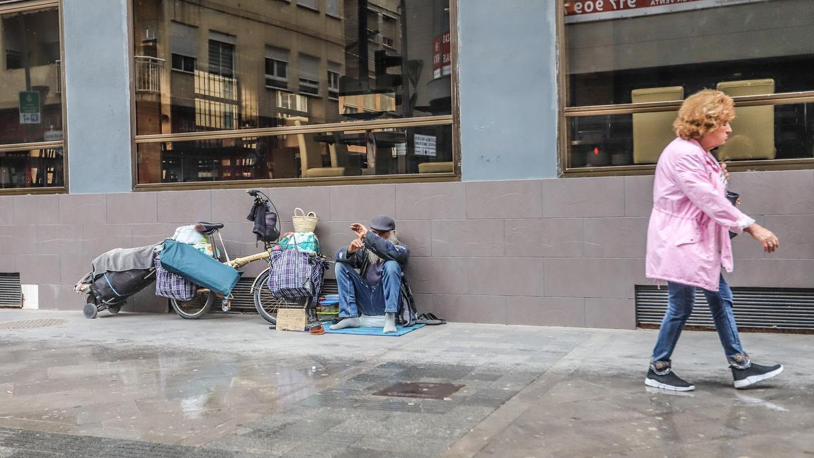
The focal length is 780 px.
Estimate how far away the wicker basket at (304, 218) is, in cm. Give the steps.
Edges: (291, 219), (318, 219)
Real size ~ 29.4 cm
Apparent size = 318 - 291 = 27 px
Depth = focal length * real size / apparent size = 780 * 29.4 / 27 = 849.3 cm
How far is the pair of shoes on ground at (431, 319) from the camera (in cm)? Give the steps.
Edges: (416, 320), (446, 320)
Real size ~ 31.7 cm
Apparent size = 446 - 416 = 30 px
Depth = focal length * real size / apparent size = 780 * 31.7 / 30 = 824.2 cm
